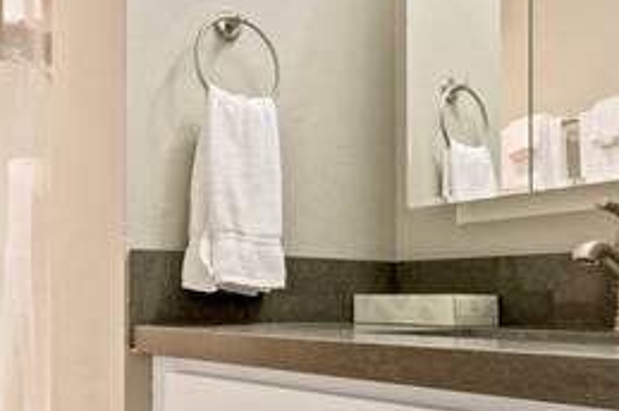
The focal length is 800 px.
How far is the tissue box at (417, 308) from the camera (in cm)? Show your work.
Endpoints: (352, 310), (499, 310)
True size ≈ 25.2 cm
Size in the image = 499 − 352 = 147 px
Depth = focal length × true size ÷ size in the image = 800 × 25.2 ÷ 147 = 137.1 cm
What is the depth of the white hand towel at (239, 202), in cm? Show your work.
Endpoints: (251, 96), (234, 293)
True size ≈ 34.1 cm
Size in the image = √((251 − 234)² + (293 − 96)²) = 198 px
Depth = focal length × true size ÷ size in the image = 800 × 34.1 ÷ 198 = 137.8 cm
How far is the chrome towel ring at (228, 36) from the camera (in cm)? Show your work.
Endpoints: (191, 56), (279, 56)
True size ≈ 15.9 cm
Size in the image = 279 − 191 = 88 px
Depth = focal length × true size ÷ size in the image = 800 × 15.9 ÷ 88 = 144.5 cm
